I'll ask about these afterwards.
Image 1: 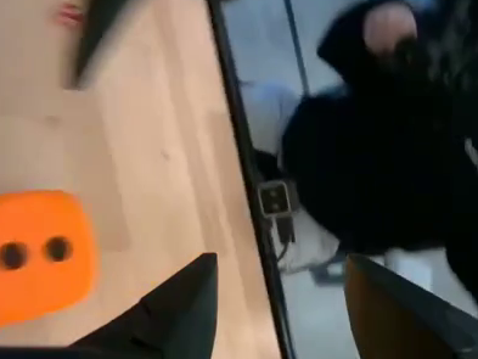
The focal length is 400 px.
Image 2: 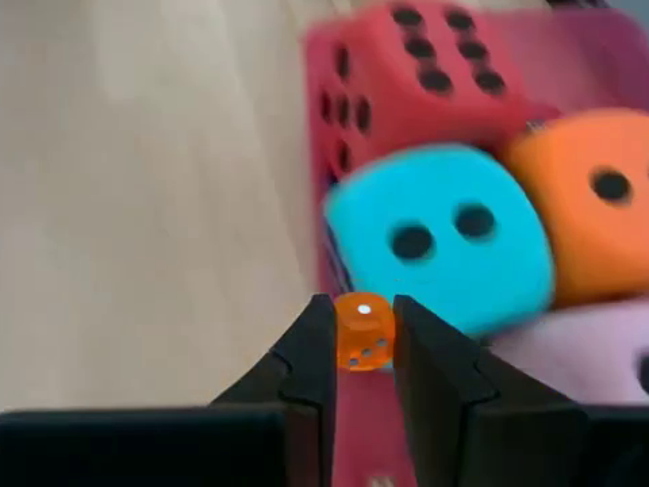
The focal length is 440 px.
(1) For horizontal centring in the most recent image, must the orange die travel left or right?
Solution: left
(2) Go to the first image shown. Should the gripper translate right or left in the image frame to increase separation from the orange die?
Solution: right
